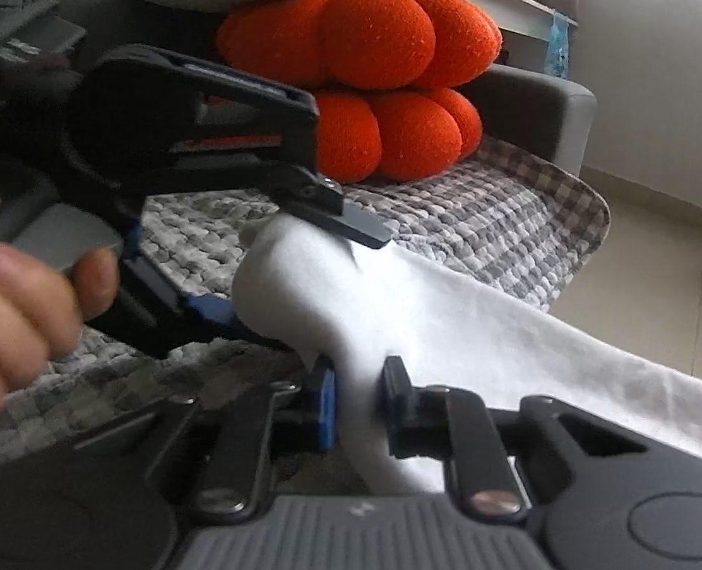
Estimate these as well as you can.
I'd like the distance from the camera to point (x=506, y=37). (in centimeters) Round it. 165 centimetres.
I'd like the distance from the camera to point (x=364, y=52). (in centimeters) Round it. 45 centimetres.
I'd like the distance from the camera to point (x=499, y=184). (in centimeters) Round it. 59 centimetres.
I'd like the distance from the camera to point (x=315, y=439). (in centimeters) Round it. 9 centimetres.
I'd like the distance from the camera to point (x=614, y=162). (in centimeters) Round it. 186 centimetres.
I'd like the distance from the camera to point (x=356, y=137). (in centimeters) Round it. 48 centimetres.
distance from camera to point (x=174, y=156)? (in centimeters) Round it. The camera is 15 centimetres from point (x=174, y=156).
